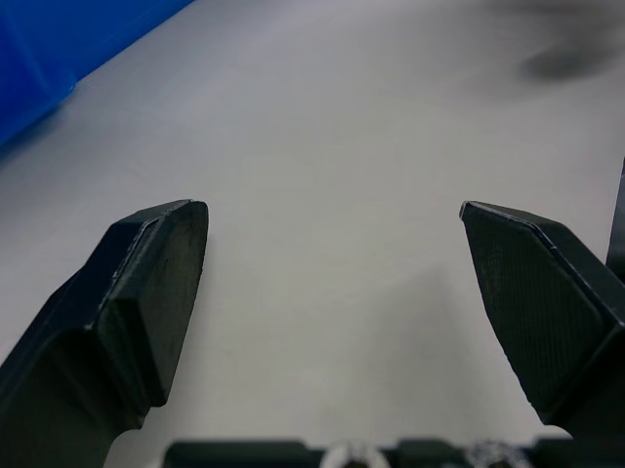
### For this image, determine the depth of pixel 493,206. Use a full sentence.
The camera is separated from pixel 493,206 by 87 mm.

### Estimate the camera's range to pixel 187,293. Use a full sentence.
Relative to the camera, pixel 187,293 sits at a depth of 84 mm.

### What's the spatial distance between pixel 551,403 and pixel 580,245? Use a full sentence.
A straight line from pixel 551,403 to pixel 580,245 would be 28 mm long.

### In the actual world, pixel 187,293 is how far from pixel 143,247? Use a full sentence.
The distance of pixel 187,293 from pixel 143,247 is about 23 mm.

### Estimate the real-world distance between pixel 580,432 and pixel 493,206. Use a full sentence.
Pixel 493,206 lies at a distance from pixel 580,432 of about 47 mm.

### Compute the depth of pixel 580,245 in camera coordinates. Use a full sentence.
Looking through the camera, pixel 580,245 is about 67 mm away.

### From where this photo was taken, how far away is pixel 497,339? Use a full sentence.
Looking through the camera, pixel 497,339 is about 80 mm away.

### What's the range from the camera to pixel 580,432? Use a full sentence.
The range from the camera to pixel 580,432 is 62 mm.

